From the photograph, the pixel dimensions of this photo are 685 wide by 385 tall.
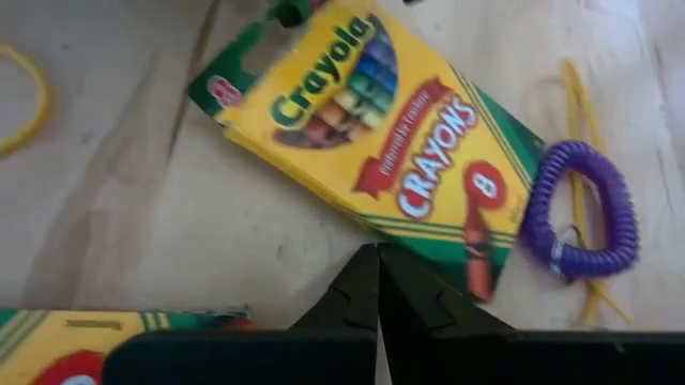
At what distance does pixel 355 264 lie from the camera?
0.088m

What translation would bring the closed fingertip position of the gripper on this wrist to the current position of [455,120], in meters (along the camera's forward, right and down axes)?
(0.006, 0.027, -0.044)

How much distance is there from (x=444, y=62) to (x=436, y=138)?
0.030 meters

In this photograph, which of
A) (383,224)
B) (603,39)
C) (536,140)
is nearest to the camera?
(383,224)

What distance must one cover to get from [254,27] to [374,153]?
59 mm

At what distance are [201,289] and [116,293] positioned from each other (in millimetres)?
20

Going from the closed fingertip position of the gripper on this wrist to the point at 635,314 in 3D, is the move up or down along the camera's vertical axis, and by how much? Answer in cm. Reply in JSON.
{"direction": "down", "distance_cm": 2.5}

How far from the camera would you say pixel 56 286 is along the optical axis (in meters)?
0.084

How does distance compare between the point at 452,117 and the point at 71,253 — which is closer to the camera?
the point at 71,253

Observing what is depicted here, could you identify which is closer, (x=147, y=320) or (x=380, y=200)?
(x=147, y=320)

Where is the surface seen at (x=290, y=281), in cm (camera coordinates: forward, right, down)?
(9.9, -1.6, 2.5)

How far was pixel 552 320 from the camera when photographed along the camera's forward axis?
4.67 inches

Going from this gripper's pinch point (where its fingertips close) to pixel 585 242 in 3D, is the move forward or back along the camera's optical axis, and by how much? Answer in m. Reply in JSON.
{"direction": "forward", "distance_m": 0.023}

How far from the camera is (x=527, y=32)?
162mm

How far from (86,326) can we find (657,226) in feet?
0.666

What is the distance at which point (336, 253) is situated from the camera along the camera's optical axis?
0.346 ft

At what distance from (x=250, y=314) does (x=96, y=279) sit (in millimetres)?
40

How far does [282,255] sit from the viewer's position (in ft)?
0.332

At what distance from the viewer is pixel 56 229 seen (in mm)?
88

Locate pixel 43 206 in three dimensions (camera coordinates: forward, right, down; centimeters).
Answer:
(8.9, -7.8, 0.3)

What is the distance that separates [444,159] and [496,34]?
8.5 cm

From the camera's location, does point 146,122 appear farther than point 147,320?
Yes

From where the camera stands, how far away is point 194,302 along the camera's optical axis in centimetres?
9.1

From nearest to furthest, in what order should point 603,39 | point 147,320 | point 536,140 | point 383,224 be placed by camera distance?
point 147,320, point 383,224, point 536,140, point 603,39

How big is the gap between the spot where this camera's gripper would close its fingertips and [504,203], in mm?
46

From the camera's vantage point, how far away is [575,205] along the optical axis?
0.449 ft

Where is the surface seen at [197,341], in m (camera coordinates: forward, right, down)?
(0.035, -0.015, 0.015)
